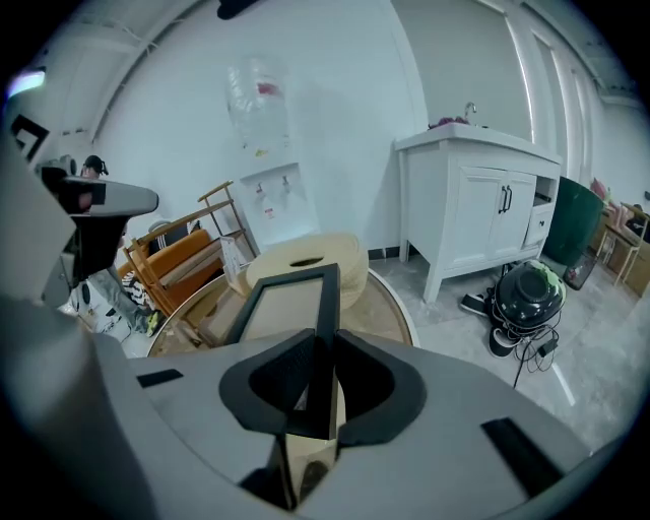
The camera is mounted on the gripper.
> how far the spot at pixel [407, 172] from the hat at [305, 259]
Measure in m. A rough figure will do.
0.83 m
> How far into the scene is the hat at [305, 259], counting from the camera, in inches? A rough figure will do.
11 in
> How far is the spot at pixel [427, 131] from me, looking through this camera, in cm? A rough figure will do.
43 cm
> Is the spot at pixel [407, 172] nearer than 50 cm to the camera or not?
no
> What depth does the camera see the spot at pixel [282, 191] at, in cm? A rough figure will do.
59 cm
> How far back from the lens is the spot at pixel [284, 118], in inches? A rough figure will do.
21 in
